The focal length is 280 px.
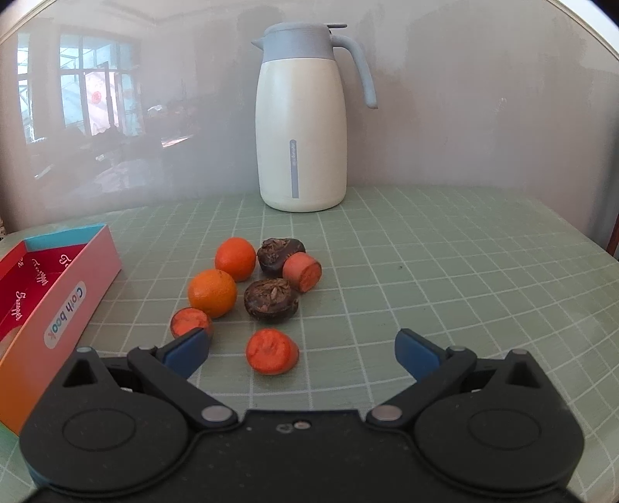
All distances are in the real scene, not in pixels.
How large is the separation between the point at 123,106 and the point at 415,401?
0.580 metres

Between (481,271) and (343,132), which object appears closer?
(481,271)

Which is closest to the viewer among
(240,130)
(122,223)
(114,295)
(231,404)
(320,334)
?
(231,404)

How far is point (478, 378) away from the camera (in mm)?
73

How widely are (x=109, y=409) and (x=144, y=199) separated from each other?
21.04 inches

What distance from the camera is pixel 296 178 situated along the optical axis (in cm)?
36.1

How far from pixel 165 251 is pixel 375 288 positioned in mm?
243

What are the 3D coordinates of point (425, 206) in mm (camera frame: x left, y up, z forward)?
(-187, 86, 406)

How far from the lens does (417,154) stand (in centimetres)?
47.1

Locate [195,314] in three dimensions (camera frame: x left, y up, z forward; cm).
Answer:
(7.6, -3.7, 19.1)

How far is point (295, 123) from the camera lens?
0.330 meters

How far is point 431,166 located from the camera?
484mm

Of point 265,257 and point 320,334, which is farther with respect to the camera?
point 265,257

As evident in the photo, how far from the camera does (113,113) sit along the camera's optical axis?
0.395 metres

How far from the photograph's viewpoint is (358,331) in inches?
8.23

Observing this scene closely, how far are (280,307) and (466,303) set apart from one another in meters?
0.161

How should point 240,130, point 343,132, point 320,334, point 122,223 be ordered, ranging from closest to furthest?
point 320,334, point 343,132, point 122,223, point 240,130

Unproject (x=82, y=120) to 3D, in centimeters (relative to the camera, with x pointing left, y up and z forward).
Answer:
(43.3, 27.8, 38.8)

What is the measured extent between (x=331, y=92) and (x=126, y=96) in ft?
1.213

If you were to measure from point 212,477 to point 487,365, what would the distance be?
0.084 metres

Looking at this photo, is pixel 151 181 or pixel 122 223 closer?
pixel 122 223

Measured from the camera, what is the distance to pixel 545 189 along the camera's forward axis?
1.667 ft

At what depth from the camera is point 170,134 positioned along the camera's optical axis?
43.2 centimetres
